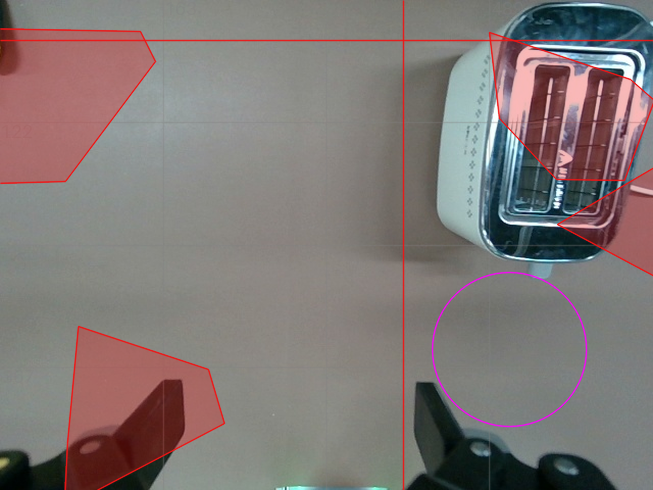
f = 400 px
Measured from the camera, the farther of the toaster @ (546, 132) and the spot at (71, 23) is the spot at (71, 23).
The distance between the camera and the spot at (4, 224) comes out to 56.3 centimeters.
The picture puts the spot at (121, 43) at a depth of 51.7 centimeters.
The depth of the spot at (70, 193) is 55.7 centimeters.
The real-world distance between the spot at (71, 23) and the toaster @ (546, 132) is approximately 59.4 centimeters.
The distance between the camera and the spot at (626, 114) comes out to 38.4 centimeters.
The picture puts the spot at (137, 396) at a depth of 62.7 centimeters.
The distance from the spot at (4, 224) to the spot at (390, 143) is 56.4 centimeters.
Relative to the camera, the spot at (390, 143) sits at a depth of 55.5 centimeters.
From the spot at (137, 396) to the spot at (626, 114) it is 74.5 centimeters.
